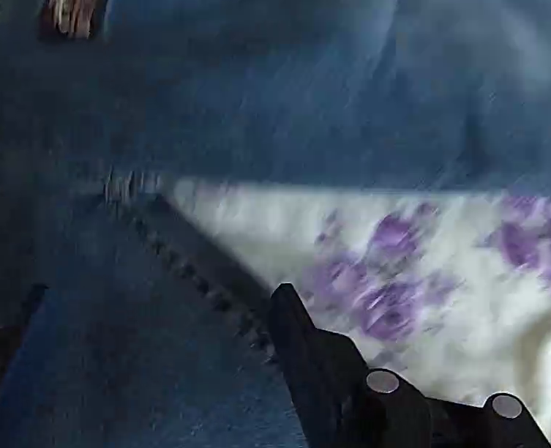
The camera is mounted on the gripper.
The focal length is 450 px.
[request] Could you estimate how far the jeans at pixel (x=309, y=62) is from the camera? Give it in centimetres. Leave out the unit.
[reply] 15.2
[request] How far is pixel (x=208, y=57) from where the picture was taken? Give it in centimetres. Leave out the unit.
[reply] 15.4
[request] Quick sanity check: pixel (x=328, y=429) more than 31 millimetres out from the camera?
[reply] Yes.
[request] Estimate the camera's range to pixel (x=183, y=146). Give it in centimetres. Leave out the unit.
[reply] 14.4
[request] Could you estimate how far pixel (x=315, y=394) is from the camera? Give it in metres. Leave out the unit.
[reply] 0.082
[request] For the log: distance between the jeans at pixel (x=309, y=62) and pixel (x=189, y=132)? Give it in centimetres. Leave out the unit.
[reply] 5.0
